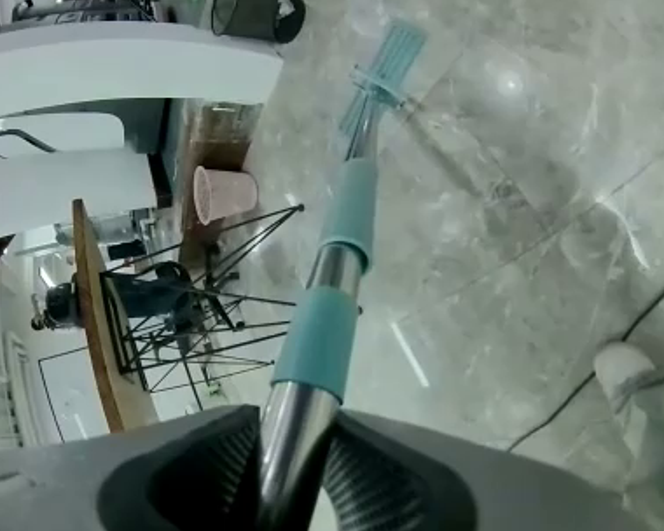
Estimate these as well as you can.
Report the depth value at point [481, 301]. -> Around 57.9 centimeters.
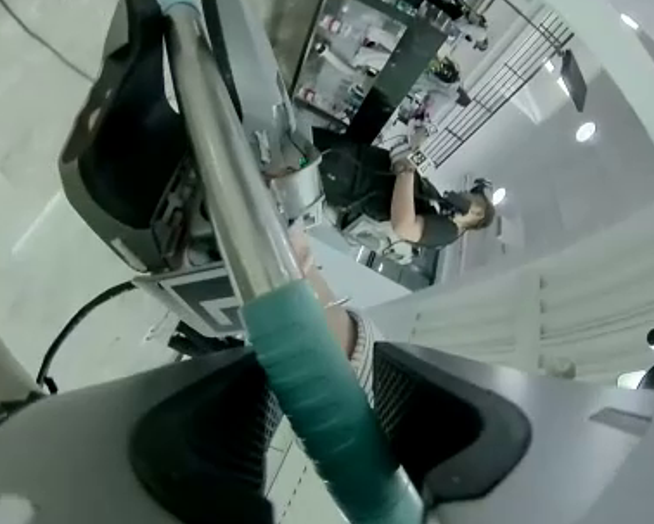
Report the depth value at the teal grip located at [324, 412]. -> Around 8.1 centimeters.
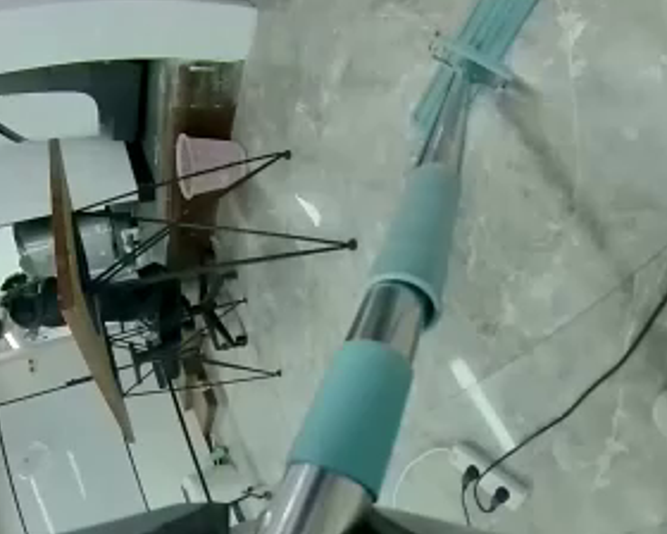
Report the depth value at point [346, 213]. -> Around 105.8 centimeters.
